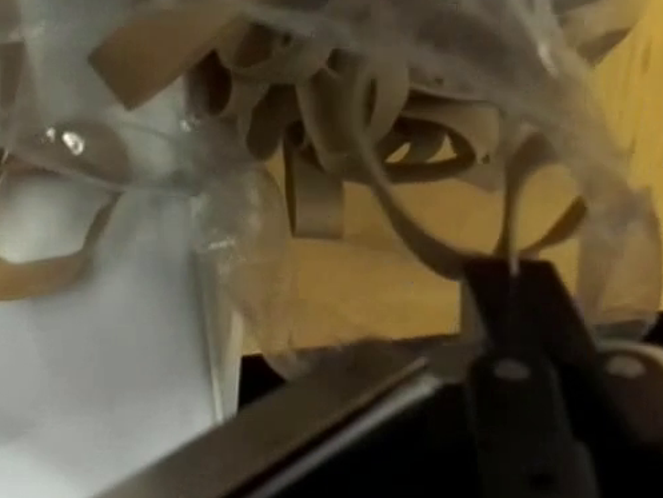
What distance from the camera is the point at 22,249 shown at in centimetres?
23.2

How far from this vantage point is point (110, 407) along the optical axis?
26.4cm

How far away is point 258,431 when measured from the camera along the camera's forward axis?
0.379 ft

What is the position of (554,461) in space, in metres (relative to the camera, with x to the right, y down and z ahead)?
(0.023, 0.022, 0.102)

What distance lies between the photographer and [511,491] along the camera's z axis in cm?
9.6

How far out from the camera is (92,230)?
228mm

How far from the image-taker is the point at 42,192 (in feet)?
0.732

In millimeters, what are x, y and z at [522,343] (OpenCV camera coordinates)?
(26, 13, 132)

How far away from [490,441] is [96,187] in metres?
0.139

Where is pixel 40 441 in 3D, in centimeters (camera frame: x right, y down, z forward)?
(-7.9, 5.2, 27.0)

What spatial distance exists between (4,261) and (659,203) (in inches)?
11.43

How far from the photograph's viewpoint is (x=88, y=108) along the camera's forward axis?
0.668 ft

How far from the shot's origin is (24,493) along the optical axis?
11.10 inches

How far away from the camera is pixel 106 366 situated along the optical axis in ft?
0.837

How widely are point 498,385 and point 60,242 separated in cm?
14.1
